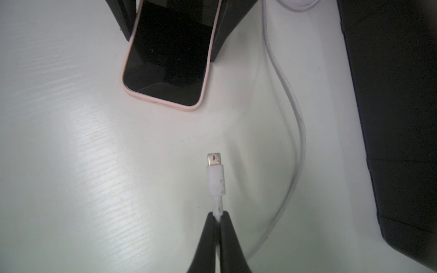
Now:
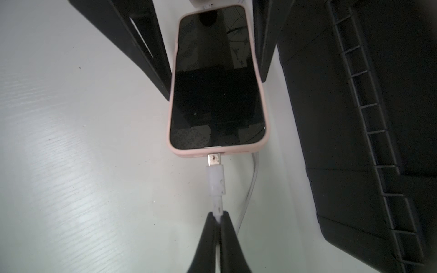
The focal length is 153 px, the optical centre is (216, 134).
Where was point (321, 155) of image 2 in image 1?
[397, 143]
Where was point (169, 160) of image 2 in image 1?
[215, 138]
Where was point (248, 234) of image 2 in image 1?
[298, 228]
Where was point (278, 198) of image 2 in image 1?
[333, 191]
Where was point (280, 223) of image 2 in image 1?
[334, 218]
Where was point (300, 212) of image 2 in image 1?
[358, 208]
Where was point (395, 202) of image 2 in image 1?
out of view
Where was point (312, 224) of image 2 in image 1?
[370, 224]
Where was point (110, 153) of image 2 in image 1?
[154, 127]
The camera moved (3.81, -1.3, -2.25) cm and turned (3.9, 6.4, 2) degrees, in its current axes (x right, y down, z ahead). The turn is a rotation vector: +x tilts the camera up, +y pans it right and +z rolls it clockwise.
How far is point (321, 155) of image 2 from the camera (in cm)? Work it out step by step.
Same point in image 1: (397, 143)
Lens distortion: small
Corrected for the turn = (397, 143) rotated by (-3.9, -6.4, -2) degrees = (362, 147)
Parallax in x = 362 − 321 = 41 px
Pixels from centre = 362 − 216 = 146 px
Depth = (focal length × move right − pixels from centre × move ahead) ÷ parallax = (153 × 3.81 − 146 × (-2.25)) ÷ 41 = (582.93 − (-328.5)) ÷ 41 = 911.43 ÷ 41 = 22.2 cm
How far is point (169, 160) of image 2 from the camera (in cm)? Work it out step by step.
Same point in image 1: (215, 138)
Lens distortion: small
Corrected for the turn = (215, 138) rotated by (-3.9, -6.4, -2) degrees = (198, 149)
Parallax in x = 198 − 169 = 29 px
Pixels from centre = 198 − 216 = -18 px
Depth = (focal length × move right − pixels from centre × move ahead) ÷ parallax = (153 × 3.81 − (-18) × (-2.25)) ÷ 29 = (582.93 − 40.5) ÷ 29 = 542.43 ÷ 29 = 18.7 cm
